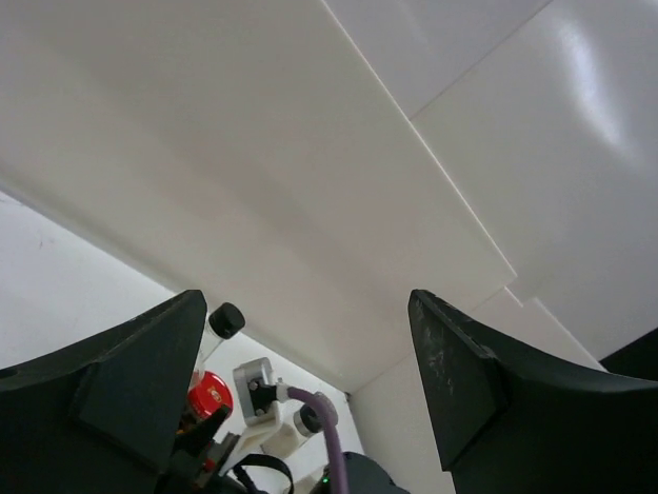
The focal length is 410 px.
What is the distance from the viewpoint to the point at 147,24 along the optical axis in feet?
1.827

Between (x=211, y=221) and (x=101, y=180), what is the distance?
0.622ft

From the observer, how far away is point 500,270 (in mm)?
1013

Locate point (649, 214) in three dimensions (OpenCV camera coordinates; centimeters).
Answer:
(80.7, -8.2, 104.6)

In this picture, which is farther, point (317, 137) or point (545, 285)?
point (545, 285)

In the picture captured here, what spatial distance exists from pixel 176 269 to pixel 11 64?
15.77 inches

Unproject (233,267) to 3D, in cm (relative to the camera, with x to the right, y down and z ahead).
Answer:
(-19.1, 4.0, 81.4)

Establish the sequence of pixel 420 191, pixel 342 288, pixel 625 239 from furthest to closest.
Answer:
pixel 625 239, pixel 342 288, pixel 420 191

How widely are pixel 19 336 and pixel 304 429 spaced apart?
0.430 meters

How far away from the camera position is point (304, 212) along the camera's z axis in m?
0.782

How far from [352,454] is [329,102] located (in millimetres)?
552

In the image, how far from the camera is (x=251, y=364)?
29.7 cm

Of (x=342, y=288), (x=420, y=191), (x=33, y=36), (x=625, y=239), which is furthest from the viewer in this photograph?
(x=625, y=239)

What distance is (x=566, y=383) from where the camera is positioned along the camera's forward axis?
66mm

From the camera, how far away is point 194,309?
13.6cm

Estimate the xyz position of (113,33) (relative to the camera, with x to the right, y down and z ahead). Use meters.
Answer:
(-0.295, -0.292, 0.552)

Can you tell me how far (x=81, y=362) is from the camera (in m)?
0.079

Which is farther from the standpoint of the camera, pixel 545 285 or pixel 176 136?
pixel 545 285

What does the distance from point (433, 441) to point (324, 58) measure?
853 millimetres

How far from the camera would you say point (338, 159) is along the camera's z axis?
739mm

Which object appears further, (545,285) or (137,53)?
(545,285)

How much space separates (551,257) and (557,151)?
0.975ft

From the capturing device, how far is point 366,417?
3.619 ft
